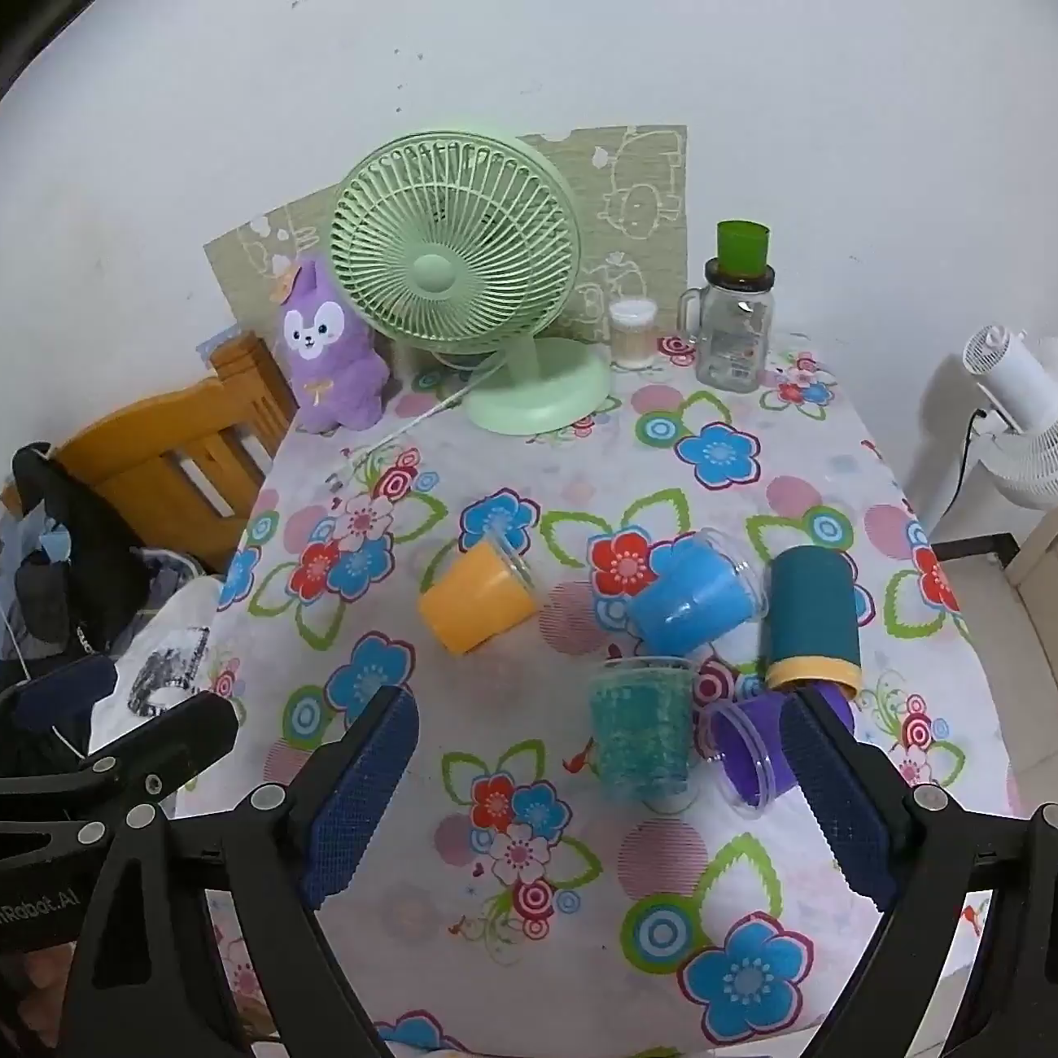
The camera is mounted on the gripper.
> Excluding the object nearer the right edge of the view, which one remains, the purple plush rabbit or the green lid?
The purple plush rabbit
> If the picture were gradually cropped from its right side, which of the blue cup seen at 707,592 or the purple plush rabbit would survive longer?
The purple plush rabbit
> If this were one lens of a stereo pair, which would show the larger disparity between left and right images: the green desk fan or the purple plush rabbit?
The green desk fan
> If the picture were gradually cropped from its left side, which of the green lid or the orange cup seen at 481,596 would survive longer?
The green lid
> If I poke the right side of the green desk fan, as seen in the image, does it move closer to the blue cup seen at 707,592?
No
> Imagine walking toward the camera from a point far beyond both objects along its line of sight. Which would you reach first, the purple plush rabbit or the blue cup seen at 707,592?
The purple plush rabbit
